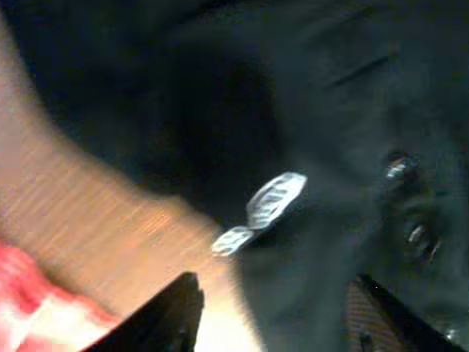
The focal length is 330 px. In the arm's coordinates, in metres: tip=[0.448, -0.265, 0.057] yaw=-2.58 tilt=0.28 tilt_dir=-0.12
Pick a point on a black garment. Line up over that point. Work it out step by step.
Black garment: pixel (219, 90)
Spot straight below the gripper: (299, 221)
Gap right in the picture: about -0.037 m
Gap up in the picture: about 0.056 m
Picture right, in the arm's axes = (cos(yaw), sin(yaw)) = (cos(-2.58), sin(-2.58)) = (-0.846, -0.533)
Picture up, in the arm's axes = (-sin(yaw), cos(yaw)) = (0.533, -0.846)
Move = gap right * picture right + gap up * picture up = -0.037 * (-0.846, -0.533) + 0.056 * (0.533, -0.846) = (0.061, -0.028) m
Target = tip + move = (0.448, -0.265) + (0.061, -0.028) = (0.509, -0.293) m
Distance to move = sqrt(0.061^2 + (-0.028)^2) = 0.067 m
Lined up already (within 0.02 m)? 0.067 >= 0.02, so no
